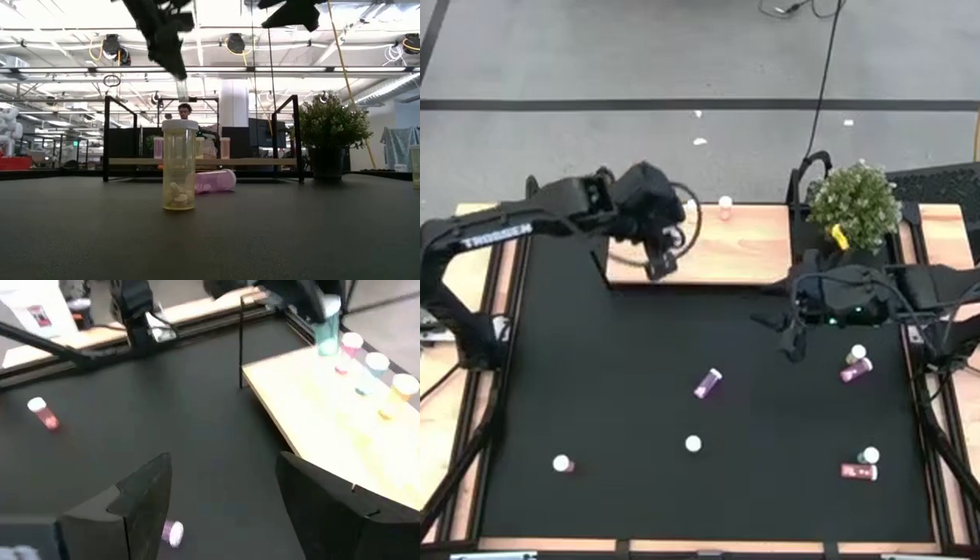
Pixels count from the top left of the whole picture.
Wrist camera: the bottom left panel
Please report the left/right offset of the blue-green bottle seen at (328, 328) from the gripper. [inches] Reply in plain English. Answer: Seen from the wrist camera, the blue-green bottle seen at (328, 328) is offset from the fingertips by 4.8 inches right.
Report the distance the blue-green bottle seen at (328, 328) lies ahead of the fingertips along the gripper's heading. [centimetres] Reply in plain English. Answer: In the pointing direction, the distance still to close between the jaws and the blue-green bottle seen at (328, 328) is 18.5 centimetres.
